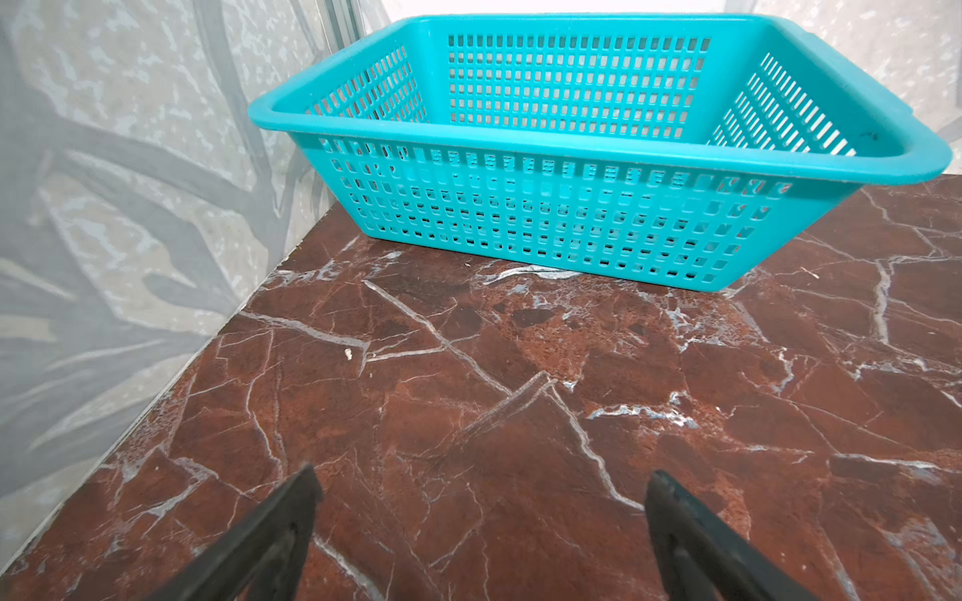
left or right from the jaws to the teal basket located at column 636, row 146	right
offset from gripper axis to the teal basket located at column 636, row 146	right by 71 mm, then up by 77 mm
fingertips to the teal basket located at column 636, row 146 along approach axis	99 mm
